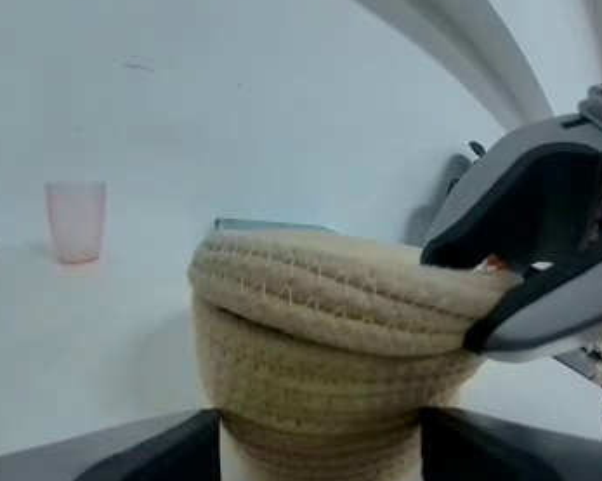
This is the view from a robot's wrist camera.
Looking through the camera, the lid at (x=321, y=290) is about 6.1 cm away.
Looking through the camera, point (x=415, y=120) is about 68.2 cm away.
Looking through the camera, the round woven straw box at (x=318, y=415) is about 6.5 cm away.
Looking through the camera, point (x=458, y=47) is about 68.2 cm away.
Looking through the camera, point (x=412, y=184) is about 74.5 cm away.
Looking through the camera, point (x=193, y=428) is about 5.7 cm away.
